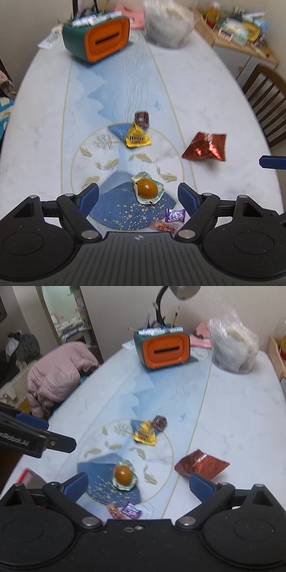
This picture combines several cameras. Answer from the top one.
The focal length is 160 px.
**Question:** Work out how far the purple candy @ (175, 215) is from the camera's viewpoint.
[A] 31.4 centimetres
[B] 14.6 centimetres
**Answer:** A

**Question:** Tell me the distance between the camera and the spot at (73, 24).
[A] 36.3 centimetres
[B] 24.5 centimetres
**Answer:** A

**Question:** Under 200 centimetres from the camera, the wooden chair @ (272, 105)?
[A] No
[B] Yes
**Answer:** B

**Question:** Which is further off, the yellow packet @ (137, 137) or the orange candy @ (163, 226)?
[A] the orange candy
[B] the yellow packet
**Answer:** B

